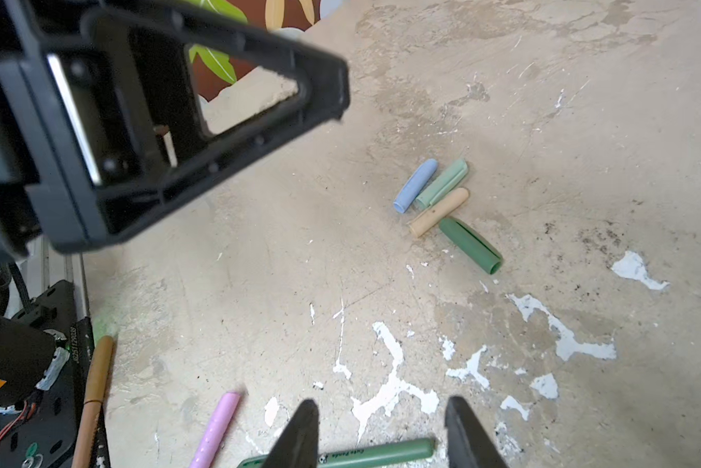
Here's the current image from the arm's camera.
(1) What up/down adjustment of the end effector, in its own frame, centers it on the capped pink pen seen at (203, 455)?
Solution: Down 16.0cm.
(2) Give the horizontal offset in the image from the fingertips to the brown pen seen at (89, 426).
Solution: Left 23.5cm.
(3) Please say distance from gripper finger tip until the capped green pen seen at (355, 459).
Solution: 15.2cm.
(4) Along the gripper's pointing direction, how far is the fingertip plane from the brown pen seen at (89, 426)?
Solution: 12.6cm.
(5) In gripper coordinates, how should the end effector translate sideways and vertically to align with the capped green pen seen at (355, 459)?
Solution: Left 1.2cm, down 13.4cm.
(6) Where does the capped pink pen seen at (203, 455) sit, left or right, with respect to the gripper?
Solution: Left.
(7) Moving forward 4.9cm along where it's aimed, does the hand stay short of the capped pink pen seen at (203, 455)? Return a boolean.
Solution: True
